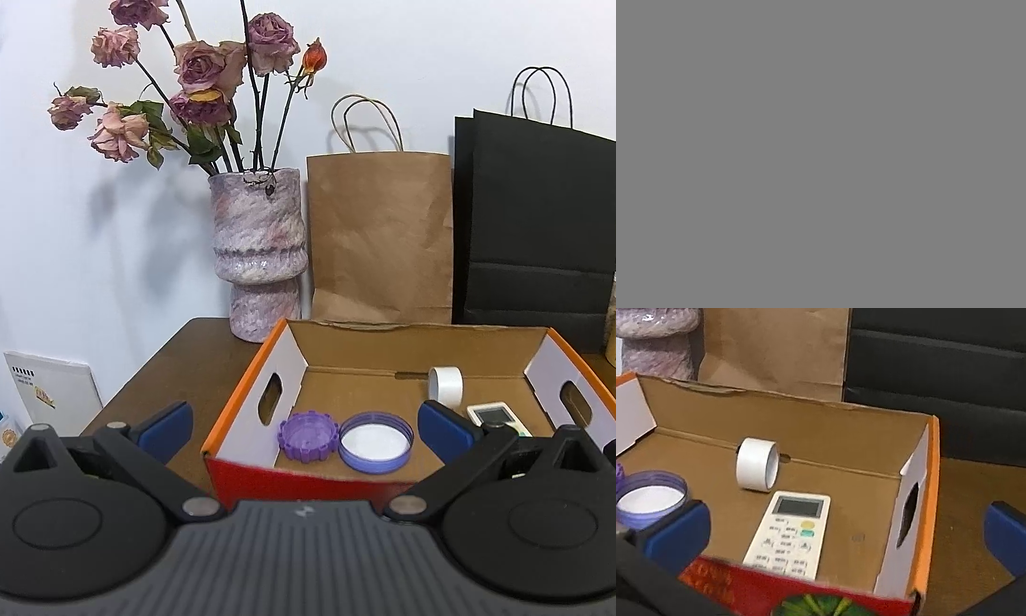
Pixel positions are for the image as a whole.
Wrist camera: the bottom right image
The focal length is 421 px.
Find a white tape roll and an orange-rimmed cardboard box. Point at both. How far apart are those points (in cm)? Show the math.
White tape roll: pixel (757, 463), depth ≈ 35.1 cm
Orange-rimmed cardboard box: pixel (930, 483), depth ≈ 26.3 cm
Gap in the image plane ≈ 13.0 cm
Depth gap = 35.1 - 26.3 = 8.8 cm
Total distance = √(gap in the image plane² + depth gap²) = √(13.0² + 8.8²) = 15.7 cm
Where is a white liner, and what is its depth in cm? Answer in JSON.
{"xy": [651, 499], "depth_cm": 31.5}
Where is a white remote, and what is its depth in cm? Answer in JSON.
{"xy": [794, 532], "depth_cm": 28.6}
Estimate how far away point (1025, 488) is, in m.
0.403
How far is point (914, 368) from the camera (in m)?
0.443
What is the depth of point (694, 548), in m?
0.113
